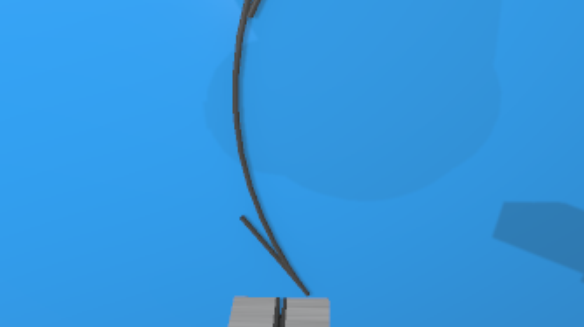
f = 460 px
How far ahead of your fingertips is the spot at x=340, y=268, counting only the way the gripper faces (cm)?
13
Tell me if the tool tip is pointed at the spot at x=340, y=268 with no more than 4.3 centimetres of miss.
nope
